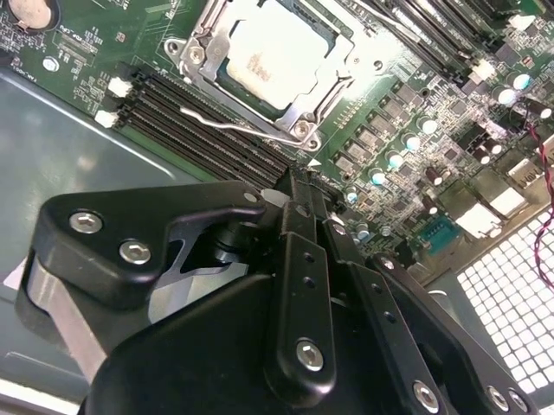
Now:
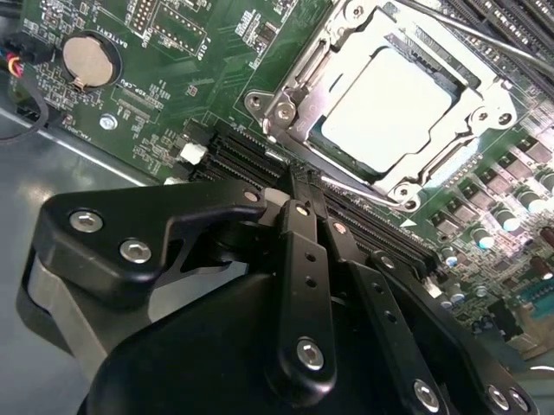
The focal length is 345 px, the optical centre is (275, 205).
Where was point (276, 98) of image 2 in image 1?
[188, 42]
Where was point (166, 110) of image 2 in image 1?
[100, 54]
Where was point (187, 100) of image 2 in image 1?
[117, 46]
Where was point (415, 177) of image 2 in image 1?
[311, 117]
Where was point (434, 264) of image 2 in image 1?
[338, 200]
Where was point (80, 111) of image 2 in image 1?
[26, 54]
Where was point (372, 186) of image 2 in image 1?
[275, 124]
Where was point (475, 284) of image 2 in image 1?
[380, 224]
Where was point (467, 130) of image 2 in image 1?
[348, 74]
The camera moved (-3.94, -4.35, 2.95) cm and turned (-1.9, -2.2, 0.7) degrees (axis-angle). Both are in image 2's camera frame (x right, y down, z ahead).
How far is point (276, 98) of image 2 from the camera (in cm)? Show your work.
Same point in image 1: (188, 42)
Lens distortion: small
Corrected for the turn = (188, 42) rotated by (1.9, 2.2, -0.7) degrees = (199, 30)
Disparity in x = 199 − 276 = -77 px
Pixels from centre = 199 − 275 = -76 px
Depth = (focal length × move right − pixels from centre × move ahead) / disparity = (345 × (-3.94) − (-76) × 2.95) / (-77) = (-1359.3 − (-224.2)) / (-77) = -1135.1 / (-77) = 14.7 cm
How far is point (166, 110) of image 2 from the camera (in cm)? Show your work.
Same point in image 1: (100, 54)
Lens distortion: small
Corrected for the turn = (100, 54) rotated by (1.9, 2.2, -0.7) degrees = (112, 45)
Disparity in y = 45 − 110 = -65 px
Pixels from centre = 45 − 205 = -160 px
Depth = (focal length × move down − pixels from centre × move ahead) / disparity = (345 × (-4.35) − (-160) × 2.95) / (-65) = (-1500.75 − (-472)) / (-65) = -1028.75 / (-65) = 15.8 cm
